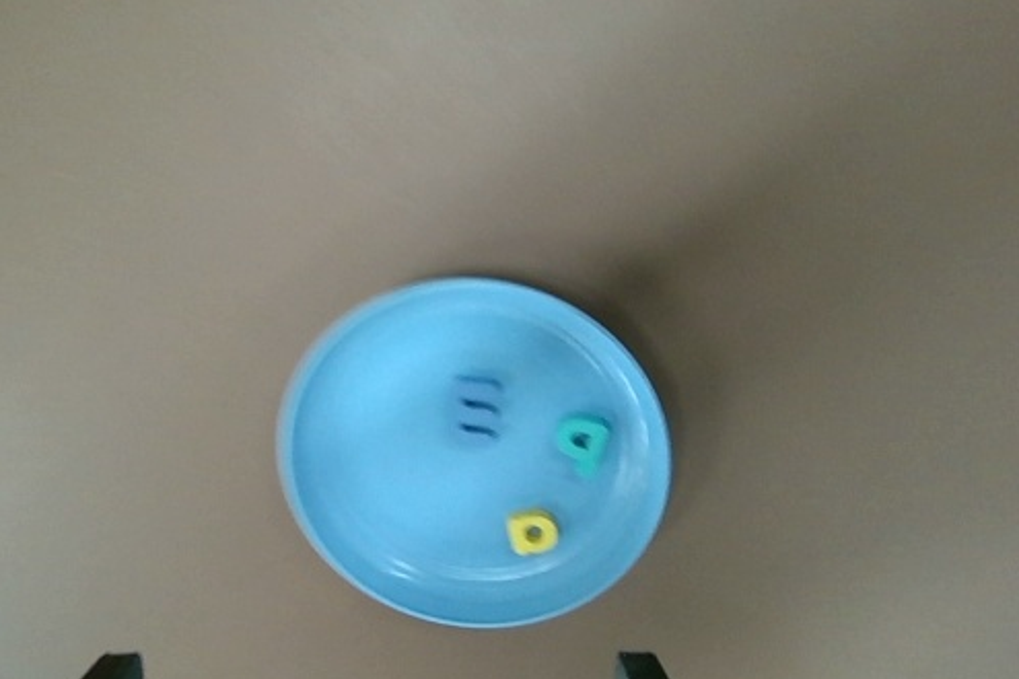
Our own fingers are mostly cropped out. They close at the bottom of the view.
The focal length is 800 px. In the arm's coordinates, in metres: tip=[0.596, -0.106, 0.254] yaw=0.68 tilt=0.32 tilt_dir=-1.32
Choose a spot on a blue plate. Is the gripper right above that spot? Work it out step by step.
Blue plate: at (365, 484)
Spot straight below the gripper: (477, 314)
Error right in the image ≈ -0.061 m
Error up in the image ≈ -0.099 m
Image right, in the arm's axes = (cos(yaw), sin(yaw)) = (cos(0.68), sin(0.68)) = (0.778, 0.629)
Image up, in the arm's axes = (-sin(yaw), cos(yaw)) = (-0.629, 0.778)
Move = error right × image right + error up × image up = -0.061 × (0.778, 0.629) + (-0.099) × (-0.629, 0.778) = (0.015, -0.115) m
New position = tip + move = (0.596, -0.106) + (0.015, -0.115) = (0.611, -0.221) m
Length of the move = √(0.015² + (-0.115)²) = 0.116 m
Lined up (within 0.02 m)? 0.116 ≥ 0.02, so no
